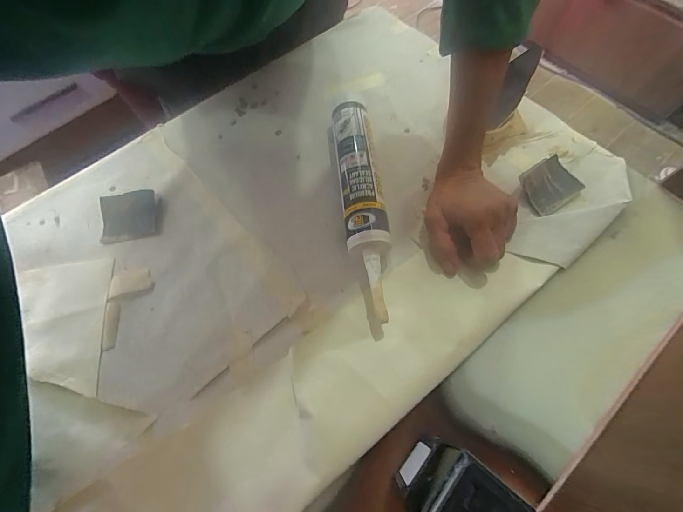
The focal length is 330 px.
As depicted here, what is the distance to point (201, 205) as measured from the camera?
0.414 m

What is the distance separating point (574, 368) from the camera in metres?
0.323

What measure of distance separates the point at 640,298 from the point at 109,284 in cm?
57.8

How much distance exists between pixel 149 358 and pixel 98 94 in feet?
3.745

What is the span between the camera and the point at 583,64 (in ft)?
4.650

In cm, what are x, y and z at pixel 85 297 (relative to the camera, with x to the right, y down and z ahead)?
(-28.3, 4.6, 36.7)

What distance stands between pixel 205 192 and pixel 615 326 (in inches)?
19.06

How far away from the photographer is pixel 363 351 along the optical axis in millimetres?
335

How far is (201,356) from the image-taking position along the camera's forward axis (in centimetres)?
34.3

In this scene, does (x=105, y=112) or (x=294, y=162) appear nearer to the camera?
(x=294, y=162)

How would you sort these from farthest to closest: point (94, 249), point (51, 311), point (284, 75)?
point (284, 75)
point (94, 249)
point (51, 311)

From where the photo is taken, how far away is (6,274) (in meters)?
0.256

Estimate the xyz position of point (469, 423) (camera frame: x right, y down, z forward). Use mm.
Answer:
(120, 158, 315)

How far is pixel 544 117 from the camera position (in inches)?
17.80

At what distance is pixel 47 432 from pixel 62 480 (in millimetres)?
44

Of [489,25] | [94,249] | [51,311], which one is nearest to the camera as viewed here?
[489,25]

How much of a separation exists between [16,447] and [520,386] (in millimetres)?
423

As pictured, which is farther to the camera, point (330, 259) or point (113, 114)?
point (113, 114)

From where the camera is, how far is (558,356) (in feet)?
1.077

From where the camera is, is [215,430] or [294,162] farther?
[294,162]

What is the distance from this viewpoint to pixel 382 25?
1.799 feet

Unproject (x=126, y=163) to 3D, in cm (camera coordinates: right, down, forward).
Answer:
(-28.9, -12.4, 44.4)

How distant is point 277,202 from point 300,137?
110 mm
